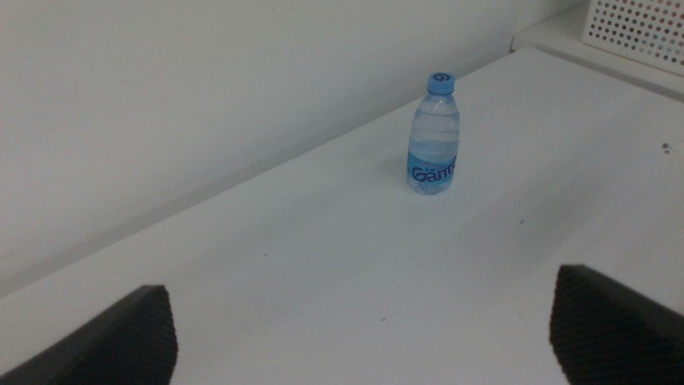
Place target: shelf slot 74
Pick the farther one: the bottle seen at column 434, row 139 or the white perforated panel seen at column 636, row 26. Reply in plain English.
The white perforated panel is the farther one.
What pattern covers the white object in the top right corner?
Rows of small round holes
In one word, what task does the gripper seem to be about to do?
Grasping
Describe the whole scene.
A small clear plastic bottle with a blue cap and blue label stands on a plain white surface beside a pale wall. Two dark gripper fingers reach in from the bottom corners, and part of a white item with holes shows at the top right.
how big is the bottle seen at column 434, row 139 lengthwise
I need it in centimeters. Reply in plain English.
Estimated 15.7 centimetres.
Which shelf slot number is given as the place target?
The place target is shelf slot 74.
